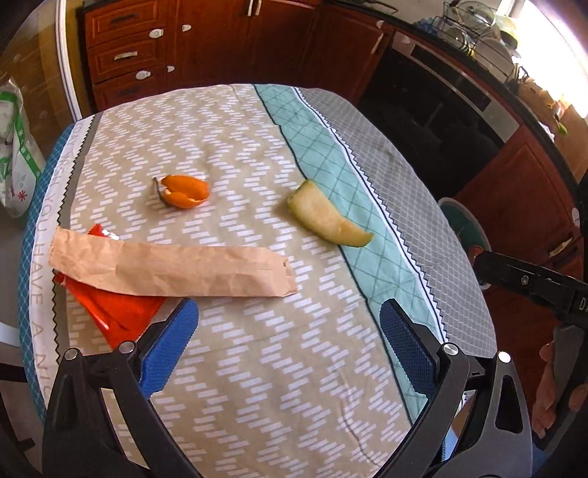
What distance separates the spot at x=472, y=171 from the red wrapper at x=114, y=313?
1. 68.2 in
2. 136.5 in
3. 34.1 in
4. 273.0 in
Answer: 3. 34.1 in
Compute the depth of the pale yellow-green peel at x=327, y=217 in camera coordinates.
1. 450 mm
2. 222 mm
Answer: 2. 222 mm
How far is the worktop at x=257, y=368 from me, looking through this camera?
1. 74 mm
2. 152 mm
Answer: 2. 152 mm
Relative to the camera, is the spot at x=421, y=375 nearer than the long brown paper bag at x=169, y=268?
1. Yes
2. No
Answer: 1. Yes
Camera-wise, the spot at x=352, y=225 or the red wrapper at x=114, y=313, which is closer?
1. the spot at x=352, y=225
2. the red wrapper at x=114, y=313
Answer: 2. the red wrapper at x=114, y=313
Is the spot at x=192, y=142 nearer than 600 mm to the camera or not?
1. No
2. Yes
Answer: 2. Yes
